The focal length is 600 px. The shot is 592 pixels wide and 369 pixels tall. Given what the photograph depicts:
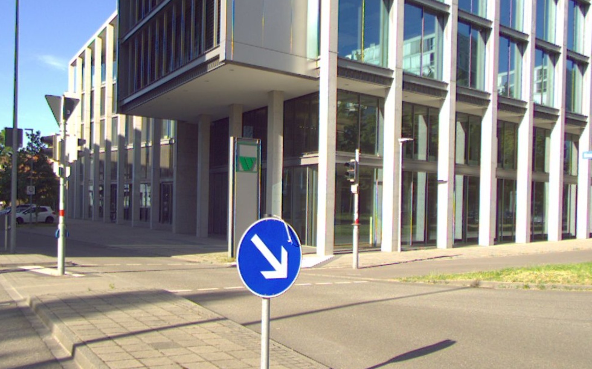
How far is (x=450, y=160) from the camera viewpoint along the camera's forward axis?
29.3 metres

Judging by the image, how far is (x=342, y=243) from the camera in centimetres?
2865

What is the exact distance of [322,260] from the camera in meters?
19.8

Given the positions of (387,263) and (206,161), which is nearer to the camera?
(387,263)

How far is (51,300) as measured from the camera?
816 cm

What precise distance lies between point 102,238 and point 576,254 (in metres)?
20.8

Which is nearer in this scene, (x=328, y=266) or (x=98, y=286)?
(x=98, y=286)

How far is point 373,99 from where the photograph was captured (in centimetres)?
3065

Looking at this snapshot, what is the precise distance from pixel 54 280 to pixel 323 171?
13.8 metres

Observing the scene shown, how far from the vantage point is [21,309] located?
26.3ft

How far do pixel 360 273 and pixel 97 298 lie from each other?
364 inches

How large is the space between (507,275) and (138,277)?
9051mm

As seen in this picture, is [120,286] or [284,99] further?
[284,99]

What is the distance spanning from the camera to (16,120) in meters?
18.1

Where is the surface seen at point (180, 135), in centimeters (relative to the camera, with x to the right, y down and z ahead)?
(-722, -298, 3710)

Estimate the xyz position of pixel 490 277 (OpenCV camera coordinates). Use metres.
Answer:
(4.61, 2.18, 15.61)

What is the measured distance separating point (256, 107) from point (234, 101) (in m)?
2.33

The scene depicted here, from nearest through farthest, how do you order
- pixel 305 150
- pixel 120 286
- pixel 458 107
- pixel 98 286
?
pixel 120 286, pixel 98 286, pixel 305 150, pixel 458 107

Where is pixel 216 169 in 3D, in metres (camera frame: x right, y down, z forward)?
(-4.88, -0.90, 36.57)

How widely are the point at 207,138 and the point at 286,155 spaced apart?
6.30m

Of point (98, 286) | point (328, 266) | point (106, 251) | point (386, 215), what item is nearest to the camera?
point (98, 286)

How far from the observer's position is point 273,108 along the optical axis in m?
26.9

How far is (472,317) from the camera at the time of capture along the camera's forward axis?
9.14 m
